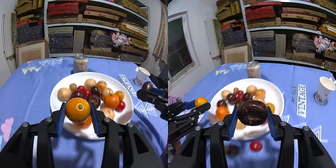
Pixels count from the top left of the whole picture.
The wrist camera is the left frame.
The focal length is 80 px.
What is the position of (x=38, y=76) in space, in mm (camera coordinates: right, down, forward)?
(-220, -39, 335)

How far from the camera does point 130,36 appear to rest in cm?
106.4

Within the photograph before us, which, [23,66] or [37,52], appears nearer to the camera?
[23,66]

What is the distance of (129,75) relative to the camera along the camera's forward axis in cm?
41.5

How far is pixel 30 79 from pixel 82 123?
0.30 m

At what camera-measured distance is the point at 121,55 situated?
1.21 m

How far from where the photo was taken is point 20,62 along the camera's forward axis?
3.295ft

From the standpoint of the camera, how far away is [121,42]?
103.3 centimetres

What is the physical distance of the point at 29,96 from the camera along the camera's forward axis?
0.24 m

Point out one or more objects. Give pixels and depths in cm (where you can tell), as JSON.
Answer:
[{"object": "paper cup", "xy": [141, 76], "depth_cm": 31.1}, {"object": "blue tablecloth", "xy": [27, 90], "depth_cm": 25.6}, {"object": "white plate", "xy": [124, 89], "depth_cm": 26.6}, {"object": "drink can", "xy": [80, 65], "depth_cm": 31.9}, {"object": "mangosteen", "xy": [147, 86]}]

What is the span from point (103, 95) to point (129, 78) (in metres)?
0.26

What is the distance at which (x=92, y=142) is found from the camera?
15.3 cm

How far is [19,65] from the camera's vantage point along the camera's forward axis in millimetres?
1014

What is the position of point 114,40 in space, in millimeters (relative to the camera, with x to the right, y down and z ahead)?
(491, -688, 1067)

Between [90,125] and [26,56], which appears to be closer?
[90,125]

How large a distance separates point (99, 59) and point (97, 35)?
82.5 cm

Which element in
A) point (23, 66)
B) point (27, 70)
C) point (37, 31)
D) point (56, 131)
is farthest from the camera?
point (37, 31)

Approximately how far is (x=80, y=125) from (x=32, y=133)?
11.8 cm
